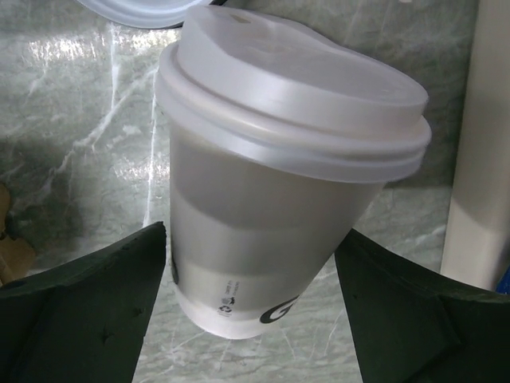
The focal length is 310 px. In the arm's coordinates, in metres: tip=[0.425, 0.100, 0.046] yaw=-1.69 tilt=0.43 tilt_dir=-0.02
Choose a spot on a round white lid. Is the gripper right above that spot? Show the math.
Round white lid: at (140, 13)
Where the gripper would land: (249, 228)
Offset right in the image ≈ -0.041 m
Offset up in the image ≈ 0.091 m
Image right, in the arm's axes = (cos(yaw), sin(yaw)) = (cos(-1.69), sin(-1.69)) = (-0.119, -0.993)
Image up, in the arm's axes = (-sin(yaw), cos(yaw)) = (0.993, -0.119)
Move = offset right · image right + offset up · image up = -0.041 · (-0.119, -0.993) + 0.091 · (0.993, -0.119) = (0.095, 0.030) m
Goal = tip + move = (0.425, 0.100) + (0.095, 0.030) = (0.520, 0.130) m
Distance to move = √(0.095² + 0.030²) = 0.100 m
Lined up (within 0.02 m)? 0.100 ≥ 0.02, so no
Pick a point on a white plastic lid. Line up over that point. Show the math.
White plastic lid: at (282, 97)
Where the gripper would land: (249, 228)
Offset right in the image ≈ 0.013 m
Offset up in the image ≈ 0.069 m
Image right, in the arm's axes = (cos(yaw), sin(yaw)) = (cos(-1.69), sin(-1.69)) = (-0.119, -0.993)
Image up, in the arm's axes = (-sin(yaw), cos(yaw)) = (0.993, -0.119)
Move = offset right · image right + offset up · image up = 0.013 · (-0.119, -0.993) + 0.069 · (0.993, -0.119) = (0.067, -0.021) m
Goal = tip + move = (0.425, 0.100) + (0.067, -0.021) = (0.492, 0.079) m
Distance to move = √(0.067² + (-0.021)²) = 0.070 m
Already lined up (within 0.02 m)? 0.070 ≥ 0.02, so no
